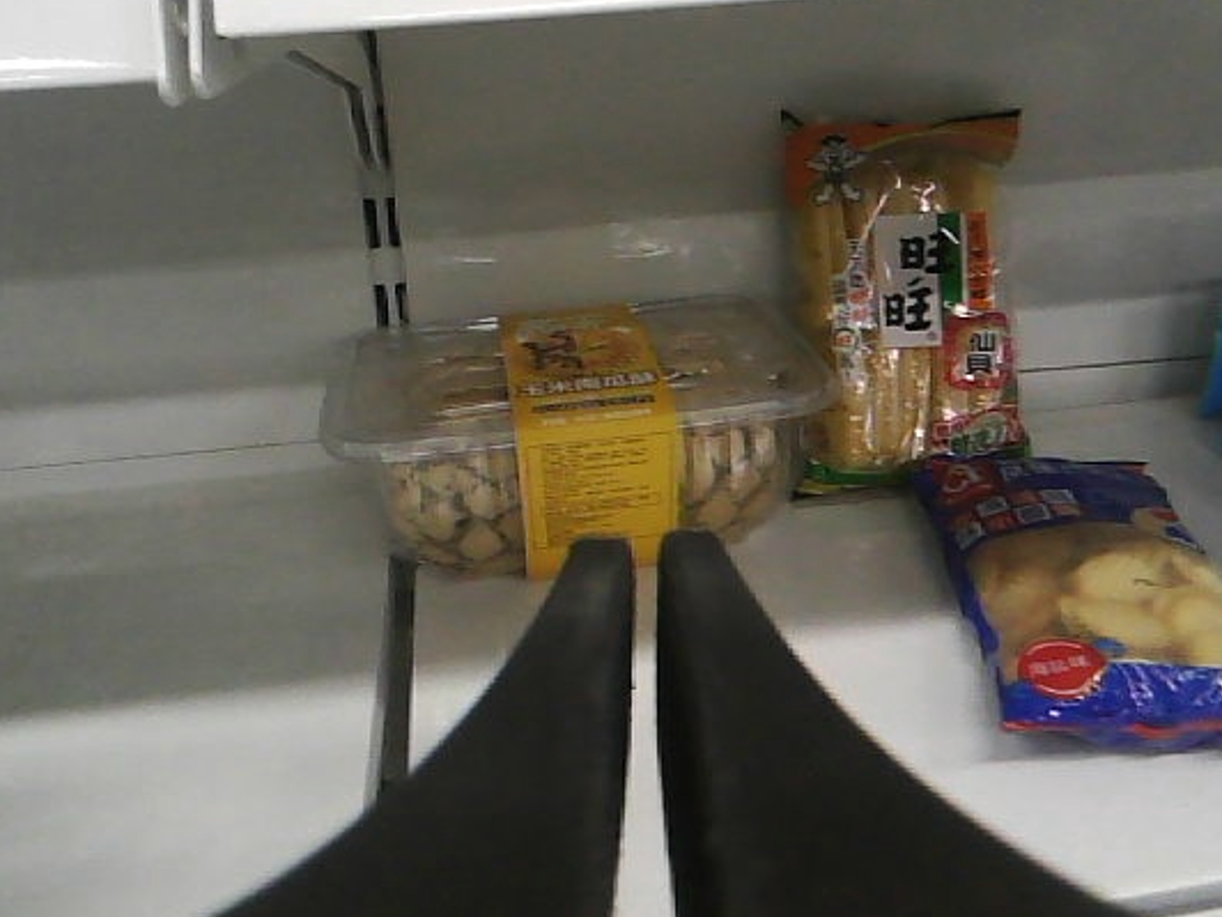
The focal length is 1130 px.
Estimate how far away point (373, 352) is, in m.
0.604
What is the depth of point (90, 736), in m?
0.458
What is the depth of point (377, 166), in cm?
60.9
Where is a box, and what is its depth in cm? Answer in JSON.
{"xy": [416, 407], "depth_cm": 52.5}
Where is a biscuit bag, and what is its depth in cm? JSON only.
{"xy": [892, 201], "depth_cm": 59.7}
